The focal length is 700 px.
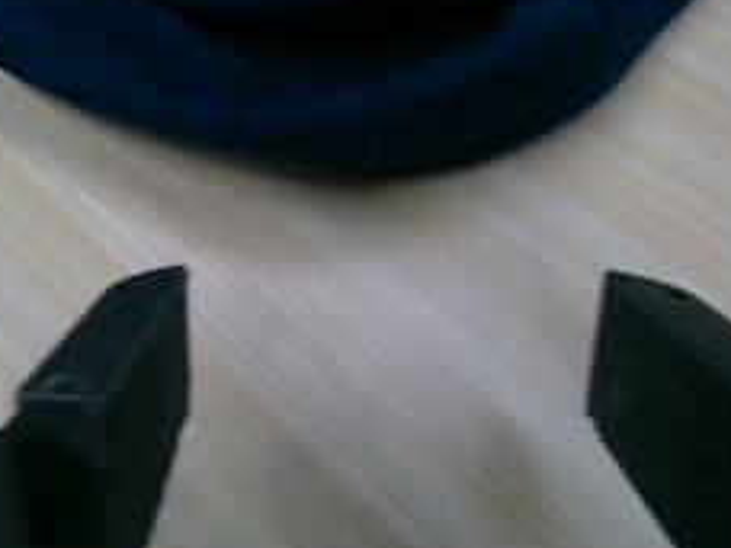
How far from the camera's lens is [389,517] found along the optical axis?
0.124 meters

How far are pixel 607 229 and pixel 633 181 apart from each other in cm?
1.4

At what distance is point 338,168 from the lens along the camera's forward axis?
0.151m

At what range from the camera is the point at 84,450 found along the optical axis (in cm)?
6.2

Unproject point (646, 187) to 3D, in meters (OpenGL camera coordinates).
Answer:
(0.061, 0.019, -0.155)

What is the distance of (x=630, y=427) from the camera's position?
0.091m

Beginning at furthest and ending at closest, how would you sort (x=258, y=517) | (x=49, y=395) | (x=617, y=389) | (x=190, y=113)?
1. (x=190, y=113)
2. (x=258, y=517)
3. (x=617, y=389)
4. (x=49, y=395)

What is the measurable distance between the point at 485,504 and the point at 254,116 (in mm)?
87

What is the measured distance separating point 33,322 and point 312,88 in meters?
0.074

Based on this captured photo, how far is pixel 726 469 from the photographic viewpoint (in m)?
0.073

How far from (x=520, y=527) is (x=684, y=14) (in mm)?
133

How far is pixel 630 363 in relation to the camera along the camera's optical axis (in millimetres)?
90

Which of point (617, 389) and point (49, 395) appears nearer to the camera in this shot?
point (49, 395)

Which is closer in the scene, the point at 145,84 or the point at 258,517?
the point at 258,517

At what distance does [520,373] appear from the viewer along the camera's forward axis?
0.447 ft

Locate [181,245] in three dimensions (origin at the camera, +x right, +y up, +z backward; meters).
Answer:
(-0.039, 0.006, -0.144)

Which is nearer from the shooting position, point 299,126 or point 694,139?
point 299,126

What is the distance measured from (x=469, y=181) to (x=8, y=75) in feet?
0.369

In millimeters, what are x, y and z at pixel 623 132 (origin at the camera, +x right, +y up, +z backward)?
(58, 32, -162)

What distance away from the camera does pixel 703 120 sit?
0.164m

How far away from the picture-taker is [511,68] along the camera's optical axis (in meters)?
0.142

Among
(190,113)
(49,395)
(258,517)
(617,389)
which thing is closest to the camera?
(49,395)

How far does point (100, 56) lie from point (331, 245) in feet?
0.217
